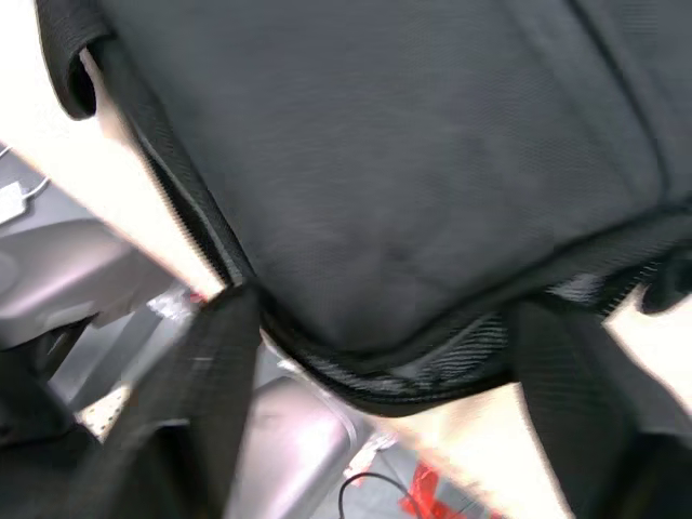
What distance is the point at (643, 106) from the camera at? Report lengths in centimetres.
roughly 9.6cm
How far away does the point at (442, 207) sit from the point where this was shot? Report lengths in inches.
roughly 3.8in
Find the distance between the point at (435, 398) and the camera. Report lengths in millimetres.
roughly 104mm
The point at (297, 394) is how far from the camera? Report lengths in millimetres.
roughly 333mm
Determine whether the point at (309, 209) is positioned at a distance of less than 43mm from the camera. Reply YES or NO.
NO
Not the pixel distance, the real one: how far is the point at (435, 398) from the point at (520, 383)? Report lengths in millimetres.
roughly 22mm
